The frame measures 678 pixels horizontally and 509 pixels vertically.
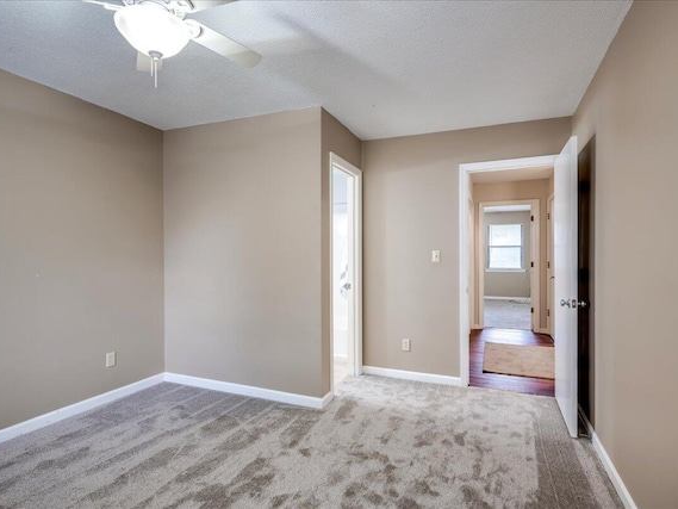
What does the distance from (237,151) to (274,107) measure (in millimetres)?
548

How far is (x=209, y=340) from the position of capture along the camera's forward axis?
334 cm

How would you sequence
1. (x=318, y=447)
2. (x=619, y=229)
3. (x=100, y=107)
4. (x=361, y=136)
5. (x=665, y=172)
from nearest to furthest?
(x=665, y=172)
(x=619, y=229)
(x=318, y=447)
(x=100, y=107)
(x=361, y=136)

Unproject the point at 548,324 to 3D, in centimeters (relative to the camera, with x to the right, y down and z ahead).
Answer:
(324, 108, 535)

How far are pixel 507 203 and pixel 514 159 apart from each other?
269 centimetres

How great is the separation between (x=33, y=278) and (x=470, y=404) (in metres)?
3.43

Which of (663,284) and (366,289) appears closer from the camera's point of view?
(663,284)

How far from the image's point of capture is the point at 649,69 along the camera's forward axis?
4.76 ft

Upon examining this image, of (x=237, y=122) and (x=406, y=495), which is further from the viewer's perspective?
(x=237, y=122)

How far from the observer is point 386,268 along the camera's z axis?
3602 millimetres

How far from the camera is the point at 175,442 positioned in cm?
236

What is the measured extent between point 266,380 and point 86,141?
8.03ft

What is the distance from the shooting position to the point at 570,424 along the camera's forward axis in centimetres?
234

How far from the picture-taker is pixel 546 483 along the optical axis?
1877mm

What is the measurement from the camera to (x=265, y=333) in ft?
10.2

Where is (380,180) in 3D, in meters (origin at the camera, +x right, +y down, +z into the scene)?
(0.43, -0.76, 3.63)

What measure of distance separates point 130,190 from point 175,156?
0.53 metres

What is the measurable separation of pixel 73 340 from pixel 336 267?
2.79m

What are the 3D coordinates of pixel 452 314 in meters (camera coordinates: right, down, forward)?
(1.08, 0.57, 3.34)

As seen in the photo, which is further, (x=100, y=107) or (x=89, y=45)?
(x=100, y=107)

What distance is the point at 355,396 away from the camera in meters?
3.09

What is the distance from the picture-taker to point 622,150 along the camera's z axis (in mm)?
1742

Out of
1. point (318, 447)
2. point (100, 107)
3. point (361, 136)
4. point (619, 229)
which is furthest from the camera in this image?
point (361, 136)
